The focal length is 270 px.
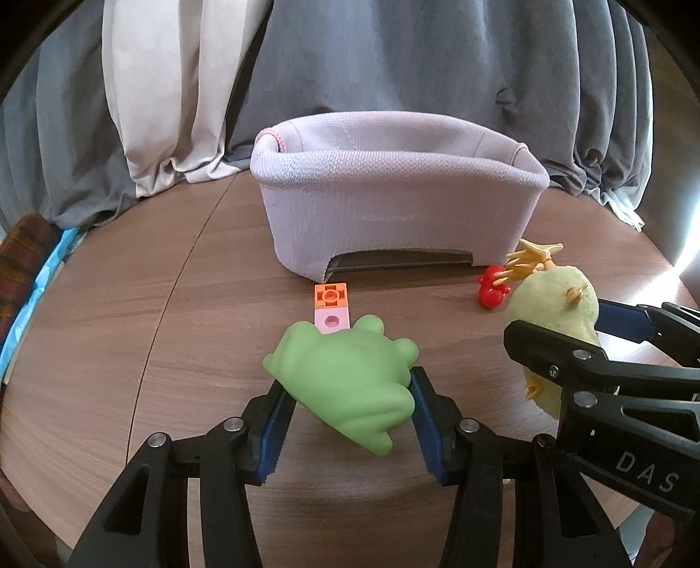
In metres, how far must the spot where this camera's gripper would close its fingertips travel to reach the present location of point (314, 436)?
0.05

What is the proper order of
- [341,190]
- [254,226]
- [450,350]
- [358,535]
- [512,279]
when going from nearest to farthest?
1. [358,535]
2. [512,279]
3. [341,190]
4. [450,350]
5. [254,226]

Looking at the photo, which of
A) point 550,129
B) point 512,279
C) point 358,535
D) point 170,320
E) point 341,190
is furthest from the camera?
point 550,129

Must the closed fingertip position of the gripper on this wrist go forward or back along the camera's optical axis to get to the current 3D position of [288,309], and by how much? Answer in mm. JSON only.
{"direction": "forward", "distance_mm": 78}

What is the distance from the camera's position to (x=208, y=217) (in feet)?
1.04

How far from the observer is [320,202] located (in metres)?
0.16

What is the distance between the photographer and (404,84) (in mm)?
367

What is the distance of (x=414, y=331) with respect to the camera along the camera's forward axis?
19.2 centimetres

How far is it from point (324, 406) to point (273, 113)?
1.517ft

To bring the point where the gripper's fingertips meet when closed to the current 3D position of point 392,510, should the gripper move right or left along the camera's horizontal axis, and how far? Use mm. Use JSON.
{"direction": "right", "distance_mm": 23}

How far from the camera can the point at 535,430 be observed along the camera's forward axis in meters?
0.14

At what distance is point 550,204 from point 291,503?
53.2cm

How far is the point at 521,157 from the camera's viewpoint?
0.589 feet

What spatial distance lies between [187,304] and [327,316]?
0.15m

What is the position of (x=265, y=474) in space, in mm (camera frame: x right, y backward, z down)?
(-25, -64, 50)

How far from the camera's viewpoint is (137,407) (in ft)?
0.48

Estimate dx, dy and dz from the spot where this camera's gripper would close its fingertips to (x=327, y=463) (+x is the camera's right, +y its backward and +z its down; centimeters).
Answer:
(-1.3, -0.3, 5.6)

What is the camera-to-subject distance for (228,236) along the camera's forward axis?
0.925ft

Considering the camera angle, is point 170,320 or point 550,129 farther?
point 550,129

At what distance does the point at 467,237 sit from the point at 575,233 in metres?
0.28

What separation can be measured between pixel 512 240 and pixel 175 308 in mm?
310

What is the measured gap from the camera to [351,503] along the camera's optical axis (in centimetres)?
11.7

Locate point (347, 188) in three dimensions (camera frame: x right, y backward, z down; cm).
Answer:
(-0.2, -15.5, -7.0)

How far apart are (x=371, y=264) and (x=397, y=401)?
16.3cm

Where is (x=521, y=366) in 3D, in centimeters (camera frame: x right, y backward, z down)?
(12.6, -16.7, 4.7)

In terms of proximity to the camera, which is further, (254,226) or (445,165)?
(254,226)
